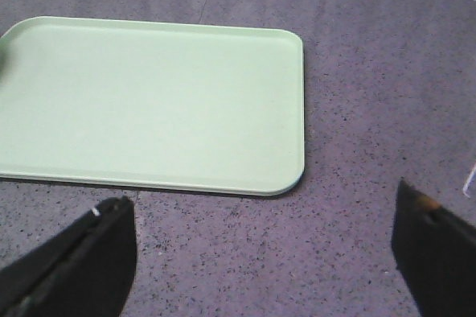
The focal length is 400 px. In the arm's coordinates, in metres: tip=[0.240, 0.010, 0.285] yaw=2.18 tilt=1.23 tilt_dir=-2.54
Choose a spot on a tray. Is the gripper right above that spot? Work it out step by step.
Tray: at (123, 103)
Spot straight below the gripper: below the image
Error right in the image: about -0.143 m
Error up in the image: about 0.260 m
Image right, in the arm's axes = (cos(yaw), sin(yaw)) = (cos(2.18), sin(2.18)) = (-0.572, 0.820)
Image up, in the arm's axes = (-sin(yaw), cos(yaw)) = (-0.820, -0.572)
Move = error right * image right + error up * image up = -0.143 * (-0.572, 0.820) + 0.260 * (-0.820, -0.572) = (-0.131, -0.266) m
Target = tip + move = (0.240, 0.010) + (-0.131, -0.266) = (0.109, -0.256) m
Distance to move = sqrt((-0.131)^2 + (-0.266)^2) = 0.297 m
Lined up (within 0.02 m)? 0.297 >= 0.02, so no
